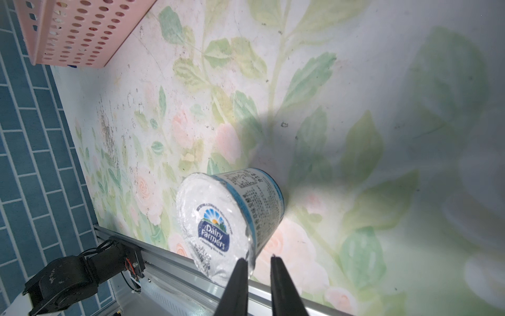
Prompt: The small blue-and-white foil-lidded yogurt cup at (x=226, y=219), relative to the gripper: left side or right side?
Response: Pretty sure it's left.

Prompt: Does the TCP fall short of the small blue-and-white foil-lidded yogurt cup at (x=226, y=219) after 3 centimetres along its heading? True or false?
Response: False

